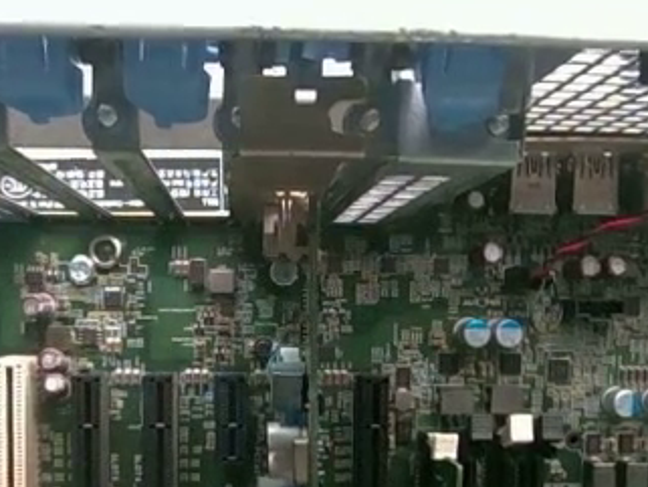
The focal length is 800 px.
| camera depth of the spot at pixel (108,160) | 134 millimeters. |
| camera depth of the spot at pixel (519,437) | 218 millimeters. |
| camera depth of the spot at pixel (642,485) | 236 millimeters. |
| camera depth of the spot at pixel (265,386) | 231 millimeters. |
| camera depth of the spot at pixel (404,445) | 233 millimeters. |
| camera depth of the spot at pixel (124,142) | 125 millimeters. |
